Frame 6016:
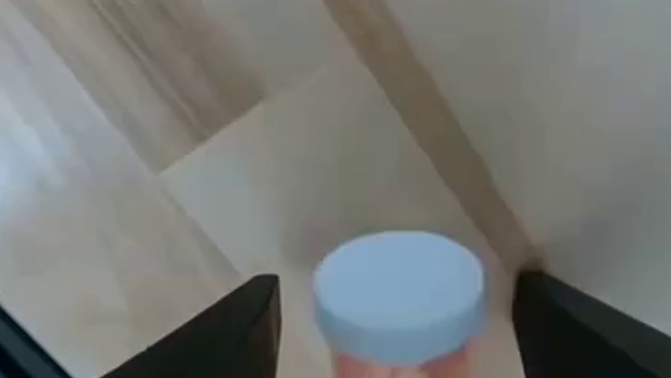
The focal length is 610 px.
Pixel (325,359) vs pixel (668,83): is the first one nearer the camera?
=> No.
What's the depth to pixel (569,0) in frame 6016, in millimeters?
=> 83
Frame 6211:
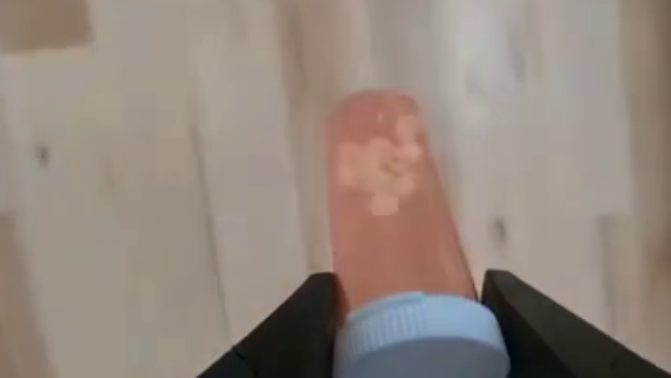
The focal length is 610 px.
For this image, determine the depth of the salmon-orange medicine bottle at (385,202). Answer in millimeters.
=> 111
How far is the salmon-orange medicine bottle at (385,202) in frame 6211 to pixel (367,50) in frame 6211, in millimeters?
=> 206
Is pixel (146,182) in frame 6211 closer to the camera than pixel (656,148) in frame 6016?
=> No.
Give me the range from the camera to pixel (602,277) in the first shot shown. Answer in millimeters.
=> 100
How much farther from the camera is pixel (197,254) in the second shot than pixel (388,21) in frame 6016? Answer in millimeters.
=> 222
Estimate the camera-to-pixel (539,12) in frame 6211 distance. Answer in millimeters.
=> 306
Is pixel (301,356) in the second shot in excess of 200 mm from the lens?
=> No.
